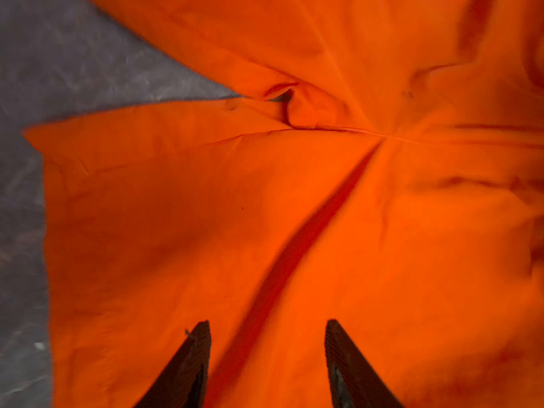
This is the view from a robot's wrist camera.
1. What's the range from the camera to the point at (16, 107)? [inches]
Approximately 6.5 inches.
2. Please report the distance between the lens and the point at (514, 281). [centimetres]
Close to 20.8 centimetres.
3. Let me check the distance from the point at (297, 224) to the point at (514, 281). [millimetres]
That's roughly 205 millimetres.
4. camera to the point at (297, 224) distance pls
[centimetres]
Depth: 17.7 centimetres.
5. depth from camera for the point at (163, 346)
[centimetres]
Depth: 16.3 centimetres.
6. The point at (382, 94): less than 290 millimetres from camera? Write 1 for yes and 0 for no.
1
